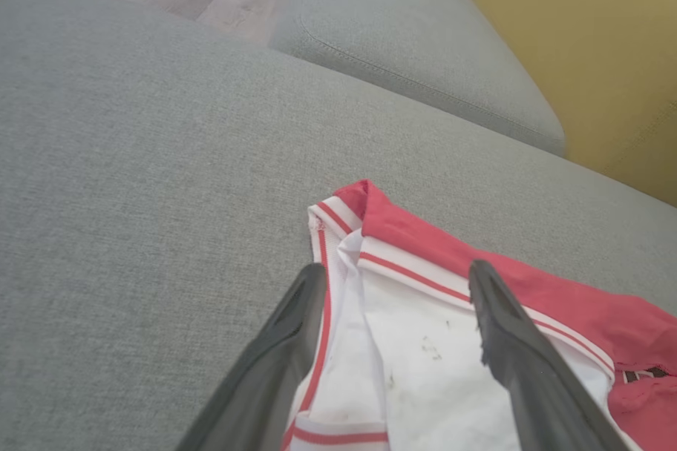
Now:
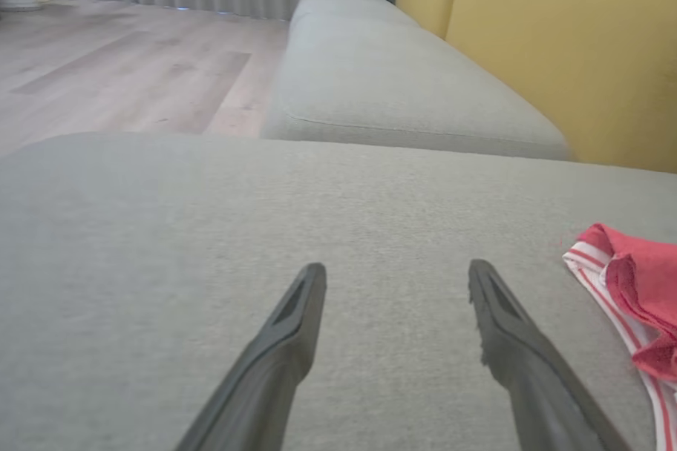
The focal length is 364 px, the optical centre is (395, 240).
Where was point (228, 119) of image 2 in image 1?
[223, 15]
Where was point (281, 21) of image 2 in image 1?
out of view
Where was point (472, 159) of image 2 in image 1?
[489, 134]
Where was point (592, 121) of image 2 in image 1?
[593, 126]
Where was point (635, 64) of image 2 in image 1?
[650, 84]
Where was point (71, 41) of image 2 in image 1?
out of view
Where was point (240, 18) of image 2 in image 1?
out of view
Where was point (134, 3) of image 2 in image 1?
out of view
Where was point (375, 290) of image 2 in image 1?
hidden
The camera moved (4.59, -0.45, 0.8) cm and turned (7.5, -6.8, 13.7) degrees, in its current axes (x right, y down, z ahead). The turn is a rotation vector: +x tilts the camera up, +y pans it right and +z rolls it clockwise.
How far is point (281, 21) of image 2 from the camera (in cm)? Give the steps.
Match in image 1: out of view, so can't triangulate
Depth ≈ 313.3 cm
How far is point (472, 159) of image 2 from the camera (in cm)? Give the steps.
Match in image 1: (489, 134)
Lens distortion: small
With the camera's turn undone = (489, 134) rotated by (-7.5, 6.8, -13.7) degrees = (510, 157)
Disparity in x = 510 - 472 = 38 px
Pixels from centre = 510 - 395 = 115 px
Depth = (focal length · move right - pixels from centre · move ahead) / disparity = (364 · 4.59 - 115 · 0.8) / 38 = (1670.76 - 92) / 38 = 1578.76 / 38 = 41.5 cm
